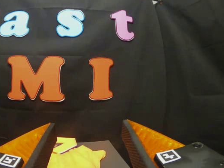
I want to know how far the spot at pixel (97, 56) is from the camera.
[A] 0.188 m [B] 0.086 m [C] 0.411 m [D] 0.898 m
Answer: [D] 0.898 m
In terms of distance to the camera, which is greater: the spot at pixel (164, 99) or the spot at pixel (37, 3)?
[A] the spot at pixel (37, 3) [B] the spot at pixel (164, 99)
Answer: [B] the spot at pixel (164, 99)
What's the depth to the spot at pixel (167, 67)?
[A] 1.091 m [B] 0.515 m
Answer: [A] 1.091 m
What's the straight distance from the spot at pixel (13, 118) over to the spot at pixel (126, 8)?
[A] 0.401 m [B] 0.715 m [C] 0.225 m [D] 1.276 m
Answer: [D] 1.276 m
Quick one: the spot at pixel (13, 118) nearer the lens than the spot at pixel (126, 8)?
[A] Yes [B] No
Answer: [A] Yes
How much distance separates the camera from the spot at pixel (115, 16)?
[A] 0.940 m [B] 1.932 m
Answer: [A] 0.940 m
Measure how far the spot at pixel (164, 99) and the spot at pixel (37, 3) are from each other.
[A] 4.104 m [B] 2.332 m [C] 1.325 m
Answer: [C] 1.325 m
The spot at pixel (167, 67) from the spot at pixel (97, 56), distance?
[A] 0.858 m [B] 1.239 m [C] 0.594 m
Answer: [C] 0.594 m
